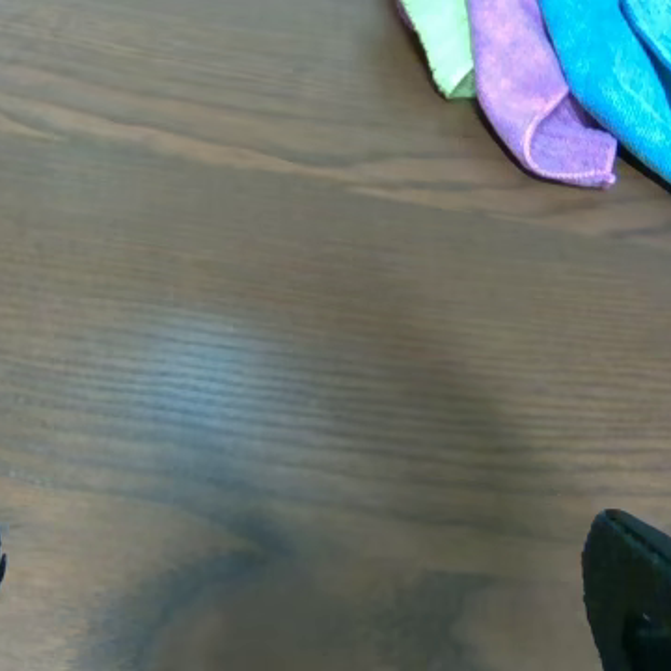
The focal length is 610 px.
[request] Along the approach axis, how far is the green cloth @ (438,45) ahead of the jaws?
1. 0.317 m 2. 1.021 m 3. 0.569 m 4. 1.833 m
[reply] 1
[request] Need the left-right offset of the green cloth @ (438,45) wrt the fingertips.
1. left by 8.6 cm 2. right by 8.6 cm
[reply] 2
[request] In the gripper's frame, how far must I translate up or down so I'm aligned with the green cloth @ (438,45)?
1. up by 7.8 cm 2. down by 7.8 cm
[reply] 1
